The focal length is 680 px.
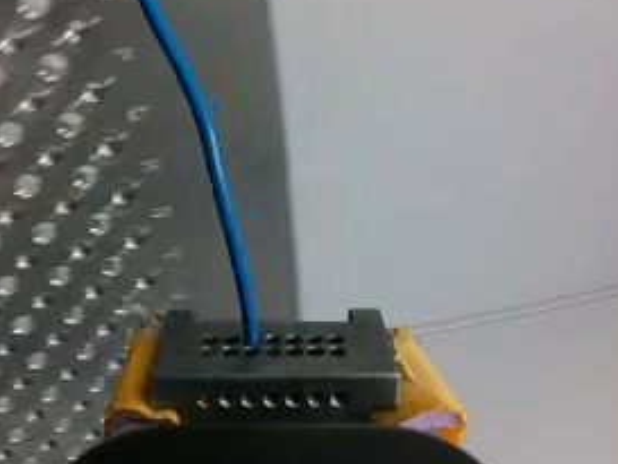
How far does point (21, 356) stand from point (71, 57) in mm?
127

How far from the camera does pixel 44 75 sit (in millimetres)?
215

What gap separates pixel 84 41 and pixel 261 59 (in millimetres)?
57

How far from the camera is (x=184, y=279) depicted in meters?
0.271

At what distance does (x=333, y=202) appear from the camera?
324 mm

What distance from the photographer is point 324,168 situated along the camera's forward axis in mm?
309

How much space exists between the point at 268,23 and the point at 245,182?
0.058 meters

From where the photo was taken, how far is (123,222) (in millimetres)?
250

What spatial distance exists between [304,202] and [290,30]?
3.22 inches

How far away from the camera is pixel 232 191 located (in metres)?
0.255

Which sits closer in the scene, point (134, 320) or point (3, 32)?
point (3, 32)

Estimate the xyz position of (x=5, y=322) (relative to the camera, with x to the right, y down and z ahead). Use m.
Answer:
(-0.119, 0.035, 0.260)

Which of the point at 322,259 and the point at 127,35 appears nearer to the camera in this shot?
the point at 127,35

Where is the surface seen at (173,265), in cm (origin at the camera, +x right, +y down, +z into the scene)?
(-5.4, 1.3, 26.6)

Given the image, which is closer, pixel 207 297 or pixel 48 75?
pixel 48 75

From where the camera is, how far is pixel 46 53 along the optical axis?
8.32 inches

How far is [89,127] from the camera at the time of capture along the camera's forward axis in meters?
0.227

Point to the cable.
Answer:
(211, 139)
